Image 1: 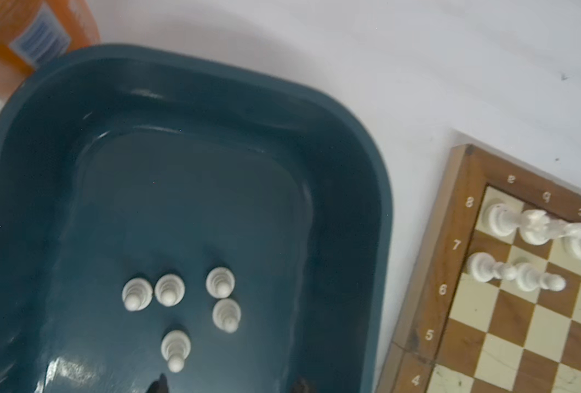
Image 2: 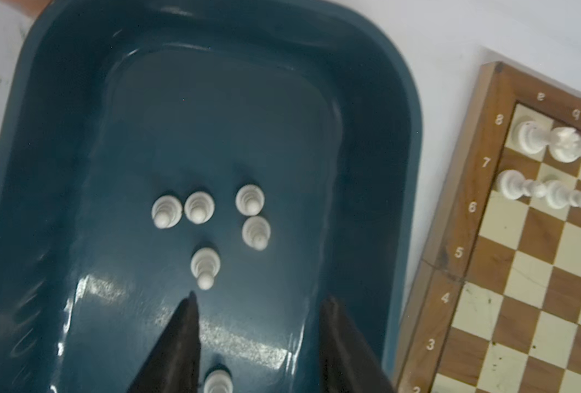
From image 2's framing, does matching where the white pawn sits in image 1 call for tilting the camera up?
Yes
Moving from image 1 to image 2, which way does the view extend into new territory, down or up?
Down
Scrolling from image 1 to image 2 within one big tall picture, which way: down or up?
Down
